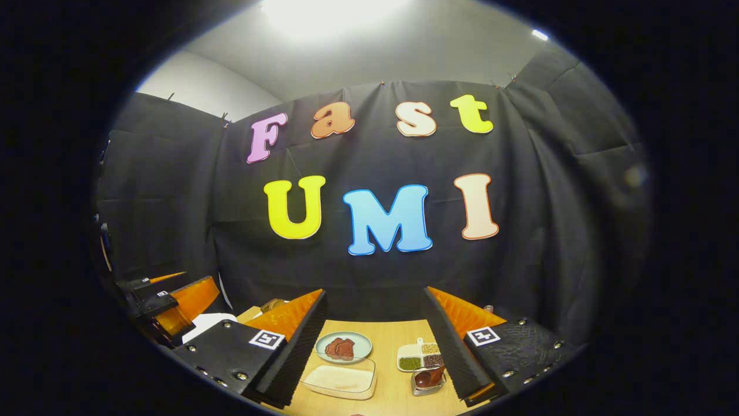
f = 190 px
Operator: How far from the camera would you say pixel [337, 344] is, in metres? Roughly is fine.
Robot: 0.49 metres
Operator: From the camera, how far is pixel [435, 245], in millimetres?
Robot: 701 millimetres
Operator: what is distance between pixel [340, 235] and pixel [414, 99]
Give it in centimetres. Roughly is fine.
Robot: 85 centimetres
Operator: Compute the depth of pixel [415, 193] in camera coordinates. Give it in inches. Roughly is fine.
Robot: 29 inches
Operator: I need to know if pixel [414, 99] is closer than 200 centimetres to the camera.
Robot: Yes
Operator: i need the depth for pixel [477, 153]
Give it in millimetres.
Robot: 726 millimetres
